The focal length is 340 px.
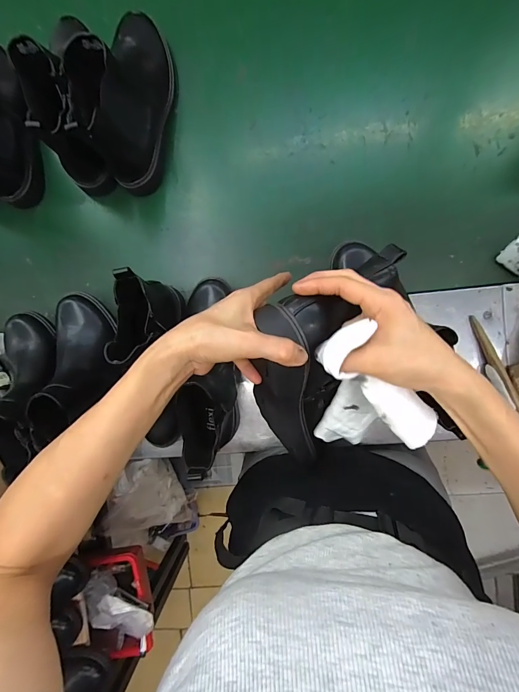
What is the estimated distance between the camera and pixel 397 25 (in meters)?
0.553

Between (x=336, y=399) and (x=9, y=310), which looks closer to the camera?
(x=336, y=399)

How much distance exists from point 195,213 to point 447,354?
1.584 feet

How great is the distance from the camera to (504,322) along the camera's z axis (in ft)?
1.703

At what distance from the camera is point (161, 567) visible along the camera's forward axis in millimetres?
1180

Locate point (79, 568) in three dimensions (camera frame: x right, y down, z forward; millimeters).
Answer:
(-329, 407, 602)

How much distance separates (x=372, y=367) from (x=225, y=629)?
0.200 m

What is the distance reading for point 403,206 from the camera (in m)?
0.555

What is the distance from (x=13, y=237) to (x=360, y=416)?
66.4 cm

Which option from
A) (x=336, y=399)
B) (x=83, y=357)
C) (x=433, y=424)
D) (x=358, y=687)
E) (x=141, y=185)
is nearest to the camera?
(x=358, y=687)

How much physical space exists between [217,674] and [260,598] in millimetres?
42

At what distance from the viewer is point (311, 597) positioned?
19.8 cm

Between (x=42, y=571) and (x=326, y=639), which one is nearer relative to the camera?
(x=326, y=639)

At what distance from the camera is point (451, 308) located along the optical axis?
523 mm

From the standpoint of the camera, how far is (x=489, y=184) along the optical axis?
0.558m

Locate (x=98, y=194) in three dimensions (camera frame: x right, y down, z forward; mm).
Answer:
(-275, -258, 584)

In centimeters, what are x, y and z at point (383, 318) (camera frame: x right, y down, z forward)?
(9.9, -2.2, 27.1)

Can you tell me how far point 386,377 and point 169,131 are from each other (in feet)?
1.834

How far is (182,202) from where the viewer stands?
594mm

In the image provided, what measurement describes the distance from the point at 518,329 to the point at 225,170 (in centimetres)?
53.1

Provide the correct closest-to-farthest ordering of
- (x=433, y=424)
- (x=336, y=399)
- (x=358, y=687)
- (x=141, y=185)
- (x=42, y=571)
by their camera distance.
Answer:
(x=358, y=687) < (x=42, y=571) < (x=433, y=424) < (x=336, y=399) < (x=141, y=185)

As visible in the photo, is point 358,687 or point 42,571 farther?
point 42,571

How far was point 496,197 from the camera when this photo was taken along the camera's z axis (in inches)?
21.82
